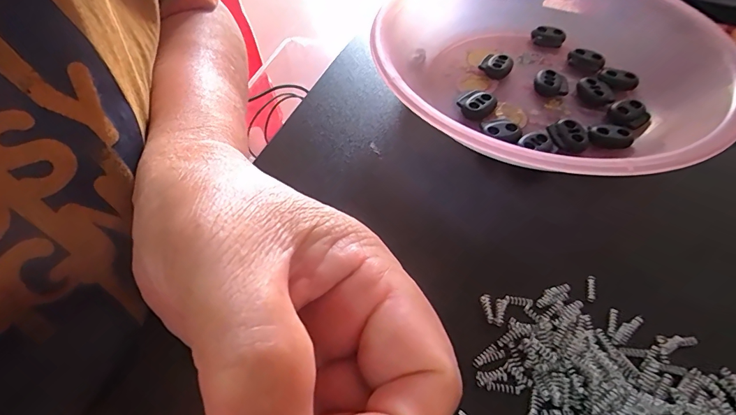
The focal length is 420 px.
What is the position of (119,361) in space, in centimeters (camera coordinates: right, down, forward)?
(-9.7, 6.0, 15.9)

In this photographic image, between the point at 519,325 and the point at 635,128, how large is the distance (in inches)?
5.61

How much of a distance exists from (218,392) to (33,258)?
90 millimetres

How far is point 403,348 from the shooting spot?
0.103 meters

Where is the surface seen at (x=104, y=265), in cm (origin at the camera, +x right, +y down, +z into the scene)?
(-9.4, 2.0, 14.3)

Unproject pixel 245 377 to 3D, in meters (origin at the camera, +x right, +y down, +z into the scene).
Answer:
(-0.024, 0.033, 0.081)

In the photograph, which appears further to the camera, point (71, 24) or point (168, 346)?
point (168, 346)

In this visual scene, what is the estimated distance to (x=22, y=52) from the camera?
0.406 feet

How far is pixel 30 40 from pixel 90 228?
63 mm

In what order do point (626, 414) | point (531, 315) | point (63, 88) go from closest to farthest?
point (63, 88)
point (626, 414)
point (531, 315)

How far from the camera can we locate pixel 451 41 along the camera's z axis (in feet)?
0.960

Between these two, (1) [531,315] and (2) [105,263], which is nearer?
(2) [105,263]

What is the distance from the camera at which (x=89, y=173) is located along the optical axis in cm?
13.9

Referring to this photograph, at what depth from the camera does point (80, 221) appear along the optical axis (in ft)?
0.453

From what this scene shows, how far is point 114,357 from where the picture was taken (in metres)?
0.158

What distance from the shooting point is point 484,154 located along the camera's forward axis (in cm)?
22.6

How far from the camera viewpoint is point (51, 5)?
127 millimetres

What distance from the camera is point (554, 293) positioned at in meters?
0.182

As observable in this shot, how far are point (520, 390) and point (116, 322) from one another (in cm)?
15.5

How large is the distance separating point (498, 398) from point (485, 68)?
0.195m

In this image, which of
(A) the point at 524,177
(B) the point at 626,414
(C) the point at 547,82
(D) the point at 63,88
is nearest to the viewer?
(D) the point at 63,88

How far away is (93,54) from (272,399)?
13.0 cm

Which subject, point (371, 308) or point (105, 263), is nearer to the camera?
point (371, 308)
